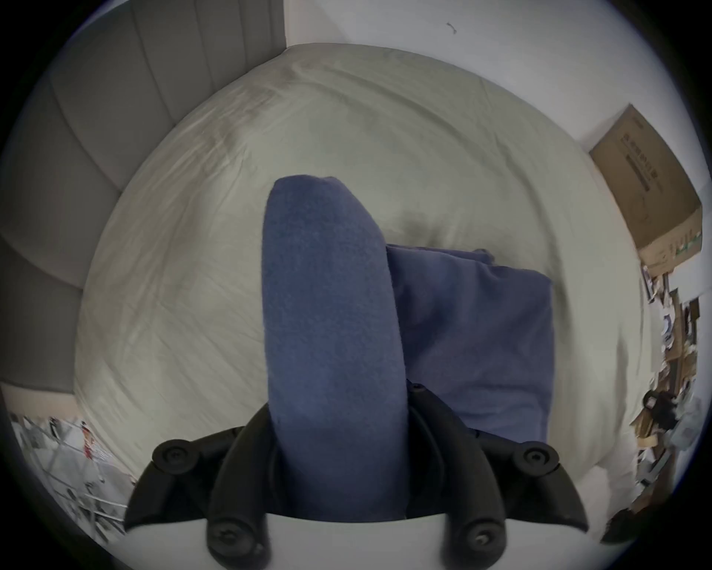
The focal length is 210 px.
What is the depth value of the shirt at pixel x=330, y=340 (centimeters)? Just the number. 7
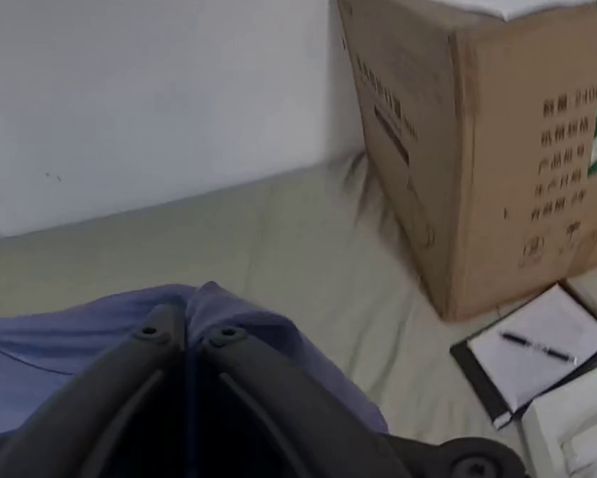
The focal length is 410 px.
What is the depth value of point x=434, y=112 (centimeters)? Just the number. 52
